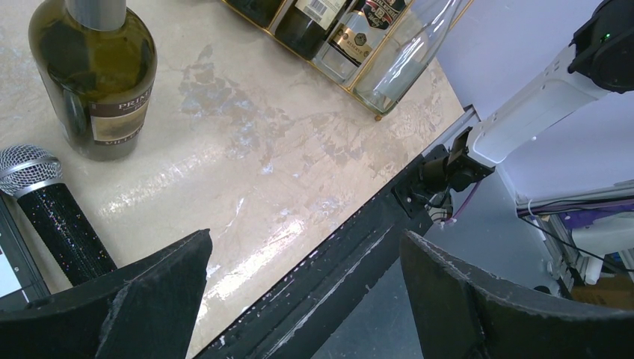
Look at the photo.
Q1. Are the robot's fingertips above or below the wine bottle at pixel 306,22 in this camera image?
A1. Below

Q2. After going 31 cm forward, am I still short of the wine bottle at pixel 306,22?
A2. Yes

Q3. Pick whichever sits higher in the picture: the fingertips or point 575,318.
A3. The fingertips

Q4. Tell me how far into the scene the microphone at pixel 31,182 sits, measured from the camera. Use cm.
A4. 29.4

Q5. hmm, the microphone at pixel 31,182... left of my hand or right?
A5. left

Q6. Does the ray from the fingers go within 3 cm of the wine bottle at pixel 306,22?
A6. No

